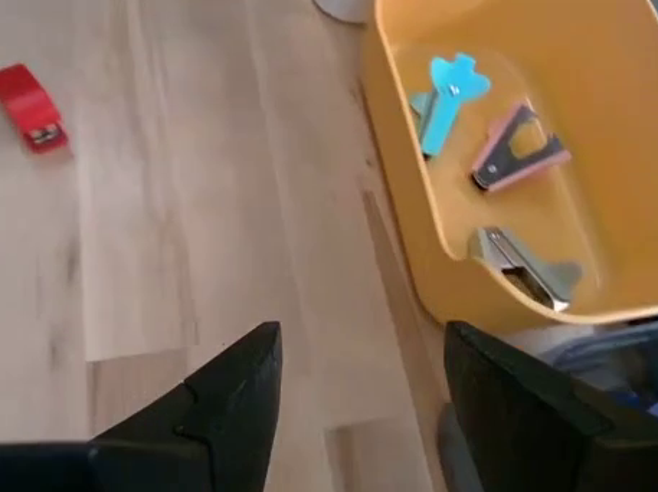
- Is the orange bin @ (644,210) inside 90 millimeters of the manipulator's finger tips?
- no
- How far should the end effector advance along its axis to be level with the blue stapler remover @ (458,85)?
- approximately 15.6 centimeters
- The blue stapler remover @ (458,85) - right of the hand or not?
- yes
